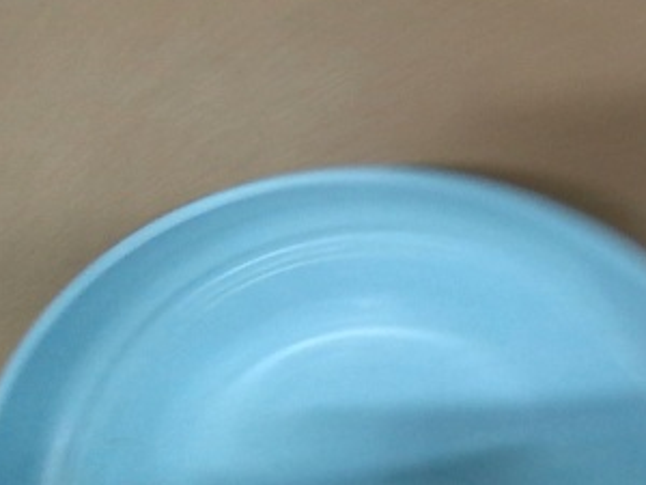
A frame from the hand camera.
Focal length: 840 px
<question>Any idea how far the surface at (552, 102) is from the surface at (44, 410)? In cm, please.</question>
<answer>~14.1cm</answer>
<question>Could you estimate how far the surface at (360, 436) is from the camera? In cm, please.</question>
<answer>~20.7cm</answer>
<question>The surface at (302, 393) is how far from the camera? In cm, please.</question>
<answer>~21.0cm</answer>
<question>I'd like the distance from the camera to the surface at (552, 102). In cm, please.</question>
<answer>~18.9cm</answer>
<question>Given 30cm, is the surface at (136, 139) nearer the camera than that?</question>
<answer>yes</answer>
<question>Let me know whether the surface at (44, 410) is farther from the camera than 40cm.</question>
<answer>no</answer>
